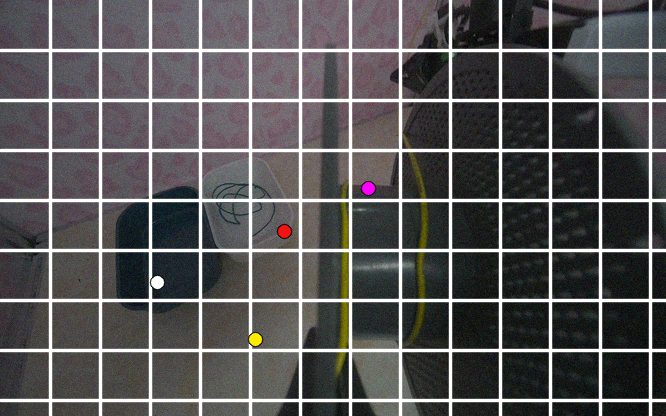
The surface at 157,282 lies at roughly 47 cm from the camera.
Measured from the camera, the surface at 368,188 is 11 cm away.
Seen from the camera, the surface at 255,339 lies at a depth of 41 cm.
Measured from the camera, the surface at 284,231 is 47 cm away.
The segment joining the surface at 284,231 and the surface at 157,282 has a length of 27 cm.
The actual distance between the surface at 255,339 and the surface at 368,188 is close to 40 cm.
